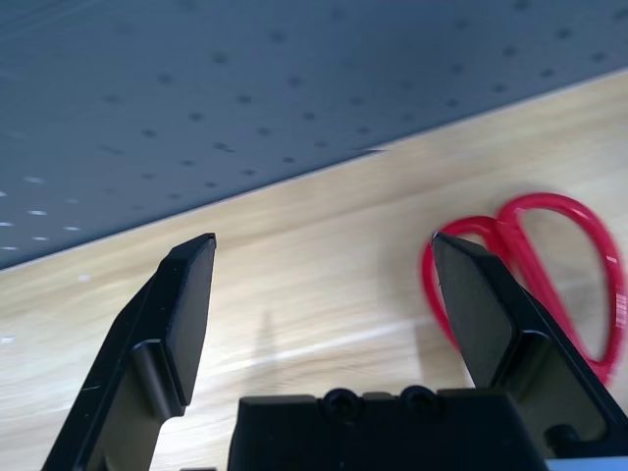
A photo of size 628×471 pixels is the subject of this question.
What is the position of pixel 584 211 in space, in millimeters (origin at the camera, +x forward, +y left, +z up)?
(182, -129, 13)

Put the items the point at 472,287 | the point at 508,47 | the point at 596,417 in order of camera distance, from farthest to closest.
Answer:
the point at 508,47
the point at 472,287
the point at 596,417

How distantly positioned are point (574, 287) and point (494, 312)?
120 mm

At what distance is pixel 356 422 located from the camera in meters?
0.06

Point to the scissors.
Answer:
(554, 199)

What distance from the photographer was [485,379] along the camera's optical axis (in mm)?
95

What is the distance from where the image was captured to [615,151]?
189mm

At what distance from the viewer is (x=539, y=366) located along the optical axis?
0.269 ft

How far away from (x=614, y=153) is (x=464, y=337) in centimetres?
15.2

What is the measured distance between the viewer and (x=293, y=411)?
61 millimetres

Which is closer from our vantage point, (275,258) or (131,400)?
(131,400)

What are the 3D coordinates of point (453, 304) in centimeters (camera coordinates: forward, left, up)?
(11.4, -4.2, -2.0)

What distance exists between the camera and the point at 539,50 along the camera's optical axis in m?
0.17

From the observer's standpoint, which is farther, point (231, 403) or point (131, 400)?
point (231, 403)

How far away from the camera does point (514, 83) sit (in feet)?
0.63

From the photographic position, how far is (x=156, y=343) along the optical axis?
0.257 ft

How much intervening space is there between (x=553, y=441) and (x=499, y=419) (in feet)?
0.05

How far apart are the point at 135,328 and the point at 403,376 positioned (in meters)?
0.15
